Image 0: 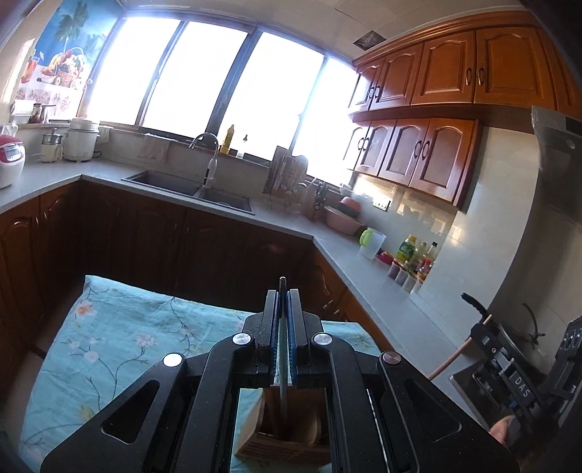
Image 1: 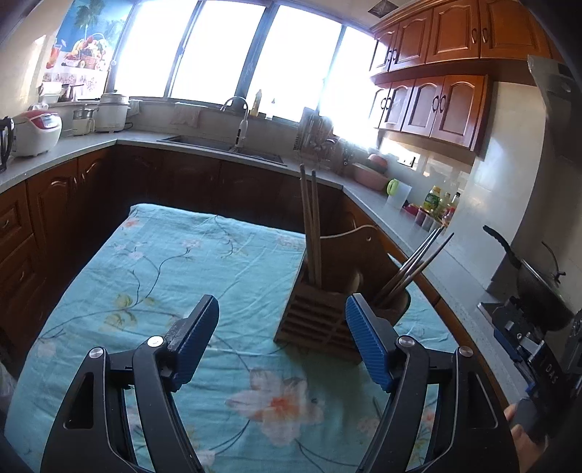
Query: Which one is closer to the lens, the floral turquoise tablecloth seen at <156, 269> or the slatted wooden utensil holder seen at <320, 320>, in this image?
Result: the slatted wooden utensil holder
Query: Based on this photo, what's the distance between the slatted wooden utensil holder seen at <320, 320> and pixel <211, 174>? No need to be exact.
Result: 1.1 m
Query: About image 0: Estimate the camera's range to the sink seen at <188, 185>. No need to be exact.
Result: 1.4 m
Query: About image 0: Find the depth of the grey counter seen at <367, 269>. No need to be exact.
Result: 1.1 m
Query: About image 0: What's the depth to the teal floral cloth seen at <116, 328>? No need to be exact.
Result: 0.3 m
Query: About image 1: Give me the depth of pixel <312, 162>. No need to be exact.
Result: 1.6 m
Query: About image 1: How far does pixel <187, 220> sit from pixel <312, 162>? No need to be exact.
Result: 1.3 m
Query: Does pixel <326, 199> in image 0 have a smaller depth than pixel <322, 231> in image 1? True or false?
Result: false
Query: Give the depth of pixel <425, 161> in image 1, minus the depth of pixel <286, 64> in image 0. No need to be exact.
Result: -0.2 m
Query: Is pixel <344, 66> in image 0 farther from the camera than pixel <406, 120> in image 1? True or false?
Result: true
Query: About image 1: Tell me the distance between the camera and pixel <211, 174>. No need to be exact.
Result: 1.2 m
